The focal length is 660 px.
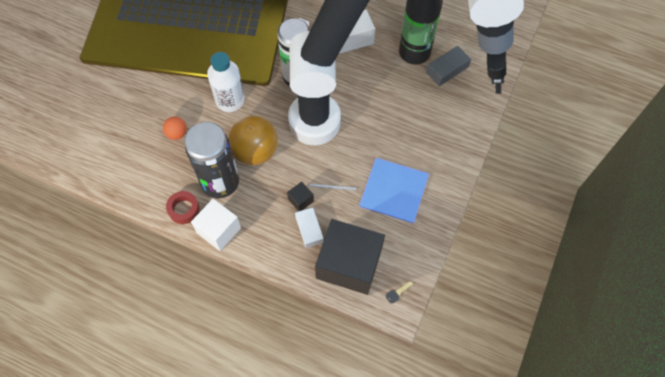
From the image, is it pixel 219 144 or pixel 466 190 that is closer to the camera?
pixel 219 144

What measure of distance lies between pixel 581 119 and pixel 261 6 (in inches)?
42.81

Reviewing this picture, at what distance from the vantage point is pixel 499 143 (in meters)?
1.861

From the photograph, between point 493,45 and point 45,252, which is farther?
point 45,252

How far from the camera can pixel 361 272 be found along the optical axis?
37.98 inches

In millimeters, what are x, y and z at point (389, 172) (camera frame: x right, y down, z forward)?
(96, -27, 1102)

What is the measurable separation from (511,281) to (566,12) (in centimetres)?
91.5

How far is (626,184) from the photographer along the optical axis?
1310 mm

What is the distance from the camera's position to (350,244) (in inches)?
38.70

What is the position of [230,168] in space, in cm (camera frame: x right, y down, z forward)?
(-15.9, -3.1, 101.7)

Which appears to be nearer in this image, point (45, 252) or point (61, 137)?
point (61, 137)

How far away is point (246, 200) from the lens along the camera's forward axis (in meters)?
1.084

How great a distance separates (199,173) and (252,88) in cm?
24.2

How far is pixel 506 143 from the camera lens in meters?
1.861

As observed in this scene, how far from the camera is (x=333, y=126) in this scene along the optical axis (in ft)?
3.625

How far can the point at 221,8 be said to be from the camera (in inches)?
48.67

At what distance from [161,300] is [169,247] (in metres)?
0.143
